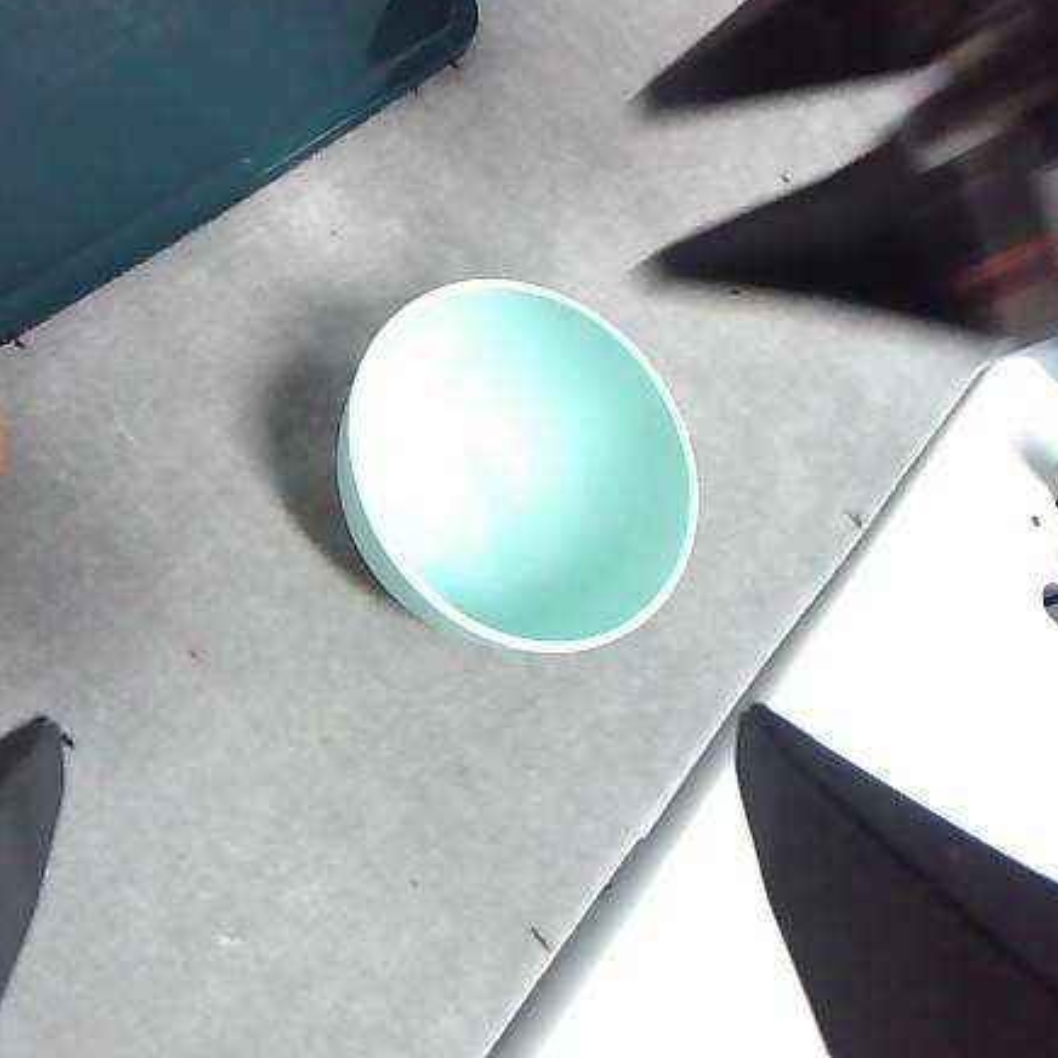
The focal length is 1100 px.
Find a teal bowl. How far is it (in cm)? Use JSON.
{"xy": [518, 476], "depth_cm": 40.0}
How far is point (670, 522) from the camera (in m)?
0.355
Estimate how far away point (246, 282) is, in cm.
38.0
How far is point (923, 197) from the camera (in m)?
0.216
